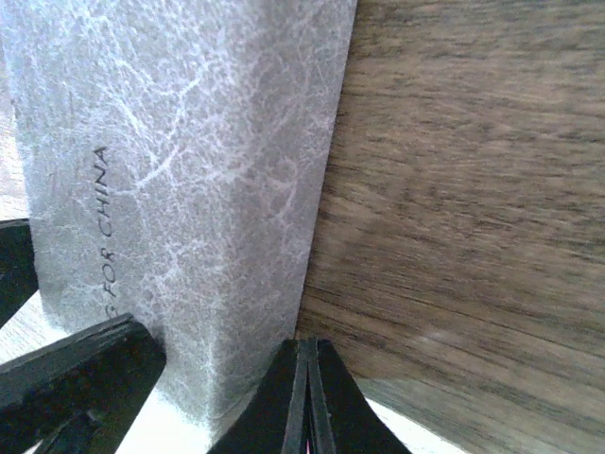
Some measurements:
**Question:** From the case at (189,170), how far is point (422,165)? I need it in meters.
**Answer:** 0.042 m.

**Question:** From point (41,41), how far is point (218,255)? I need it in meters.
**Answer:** 0.051 m.

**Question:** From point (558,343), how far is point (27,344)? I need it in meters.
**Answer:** 0.292 m.

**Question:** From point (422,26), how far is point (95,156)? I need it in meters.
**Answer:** 0.063 m.

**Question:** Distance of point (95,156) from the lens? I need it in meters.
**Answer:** 0.067 m.

